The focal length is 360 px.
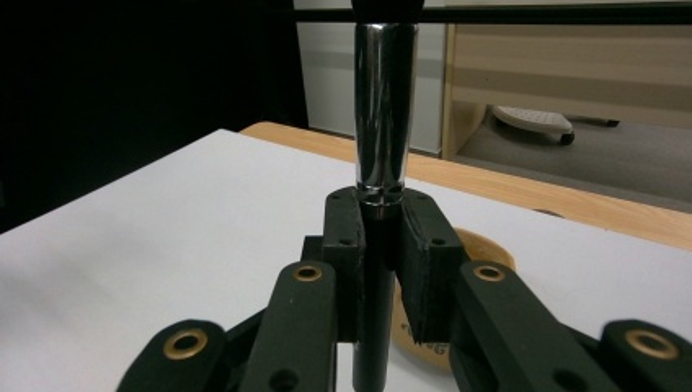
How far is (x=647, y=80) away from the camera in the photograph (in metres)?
1.095

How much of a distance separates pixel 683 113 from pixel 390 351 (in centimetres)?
135.0

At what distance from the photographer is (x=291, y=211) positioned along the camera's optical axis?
0.426 metres

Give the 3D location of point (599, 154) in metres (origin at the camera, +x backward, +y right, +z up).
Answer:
(-1.614, 1.168, 0.190)

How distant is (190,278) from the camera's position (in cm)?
34.9

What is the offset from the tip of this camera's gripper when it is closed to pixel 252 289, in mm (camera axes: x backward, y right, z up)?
(-217, -95, -81)

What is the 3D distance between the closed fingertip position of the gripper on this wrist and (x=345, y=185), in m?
0.351

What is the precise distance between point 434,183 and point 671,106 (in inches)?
44.07

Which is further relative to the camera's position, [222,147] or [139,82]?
[139,82]

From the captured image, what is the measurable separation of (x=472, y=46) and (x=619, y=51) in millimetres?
453

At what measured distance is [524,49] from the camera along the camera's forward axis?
48.61 inches

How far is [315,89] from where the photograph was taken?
69.29 inches

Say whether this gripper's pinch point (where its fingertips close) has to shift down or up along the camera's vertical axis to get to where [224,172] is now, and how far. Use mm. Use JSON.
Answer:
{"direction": "up", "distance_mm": 41}

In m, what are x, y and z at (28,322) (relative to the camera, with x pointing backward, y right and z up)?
(-0.321, -0.288, -0.115)

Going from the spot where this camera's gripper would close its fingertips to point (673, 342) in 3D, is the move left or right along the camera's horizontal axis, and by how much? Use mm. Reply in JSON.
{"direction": "right", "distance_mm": 39}

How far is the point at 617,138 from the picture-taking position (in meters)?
1.718

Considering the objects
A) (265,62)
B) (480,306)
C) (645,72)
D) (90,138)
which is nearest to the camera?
(480,306)

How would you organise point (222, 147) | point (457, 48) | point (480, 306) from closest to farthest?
point (480, 306) < point (222, 147) < point (457, 48)

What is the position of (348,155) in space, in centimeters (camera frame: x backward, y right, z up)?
(-56.5, 0.5, 6.3)

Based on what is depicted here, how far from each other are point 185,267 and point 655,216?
0.507m

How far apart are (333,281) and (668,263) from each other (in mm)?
375

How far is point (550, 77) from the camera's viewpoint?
1240 millimetres

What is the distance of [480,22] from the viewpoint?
956 millimetres

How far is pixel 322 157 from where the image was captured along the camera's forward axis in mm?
530

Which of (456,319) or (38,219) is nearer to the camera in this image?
(456,319)

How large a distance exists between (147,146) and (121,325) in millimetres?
1027

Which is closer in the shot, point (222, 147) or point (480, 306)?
point (480, 306)
